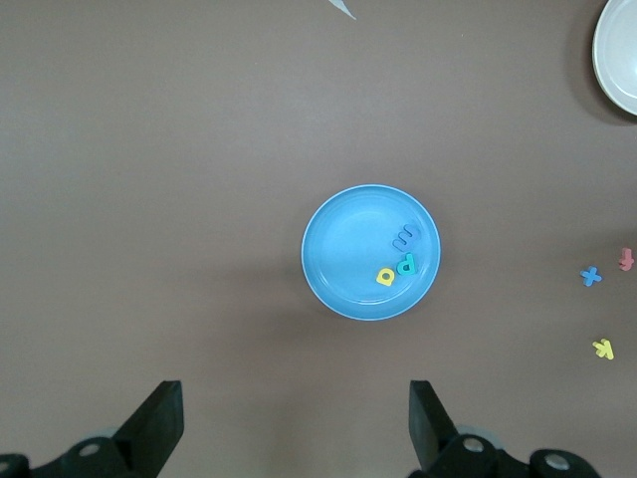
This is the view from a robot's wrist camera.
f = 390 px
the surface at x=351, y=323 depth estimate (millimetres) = 590
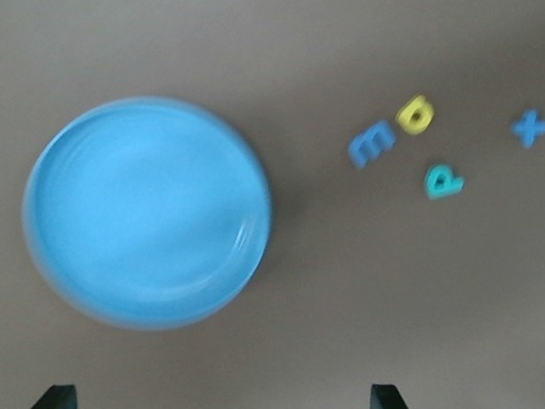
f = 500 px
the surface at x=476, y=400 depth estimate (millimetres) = 532
